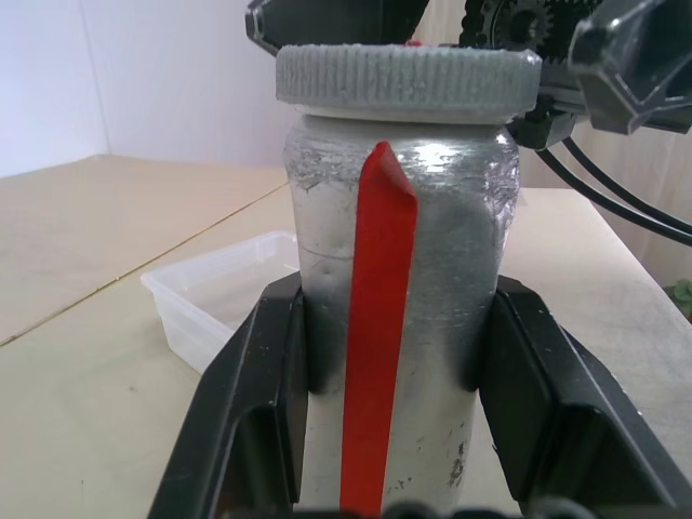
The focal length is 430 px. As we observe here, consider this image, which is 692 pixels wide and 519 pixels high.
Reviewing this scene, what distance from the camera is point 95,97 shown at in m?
0.715

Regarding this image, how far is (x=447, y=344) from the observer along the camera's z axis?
0.245 feet

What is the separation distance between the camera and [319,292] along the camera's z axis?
0.077m

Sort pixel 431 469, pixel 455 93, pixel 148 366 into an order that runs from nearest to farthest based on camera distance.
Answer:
pixel 455 93 < pixel 431 469 < pixel 148 366

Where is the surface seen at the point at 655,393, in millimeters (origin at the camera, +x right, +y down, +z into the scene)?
(156, 66, 209)

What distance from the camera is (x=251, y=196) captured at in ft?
1.781

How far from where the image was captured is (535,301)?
0.255ft

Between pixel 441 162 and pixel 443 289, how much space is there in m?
0.020

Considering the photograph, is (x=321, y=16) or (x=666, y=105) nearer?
(x=666, y=105)

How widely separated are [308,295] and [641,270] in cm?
37.5

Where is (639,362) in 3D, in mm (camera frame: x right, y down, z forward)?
(165, 56, 232)

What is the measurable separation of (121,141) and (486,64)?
0.854 m

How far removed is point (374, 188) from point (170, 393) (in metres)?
0.179

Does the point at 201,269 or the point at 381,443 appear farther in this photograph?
the point at 201,269

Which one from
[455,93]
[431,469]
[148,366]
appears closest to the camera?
[455,93]

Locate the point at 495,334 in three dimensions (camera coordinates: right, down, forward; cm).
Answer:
(2.8, 1.3, 7.8)

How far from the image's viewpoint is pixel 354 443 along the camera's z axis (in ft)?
0.260

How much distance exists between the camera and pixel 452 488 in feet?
0.307

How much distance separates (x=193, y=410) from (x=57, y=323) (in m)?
0.248

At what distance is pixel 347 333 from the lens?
0.075 meters

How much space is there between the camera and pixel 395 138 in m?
0.065

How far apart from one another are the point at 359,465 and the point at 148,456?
124 millimetres
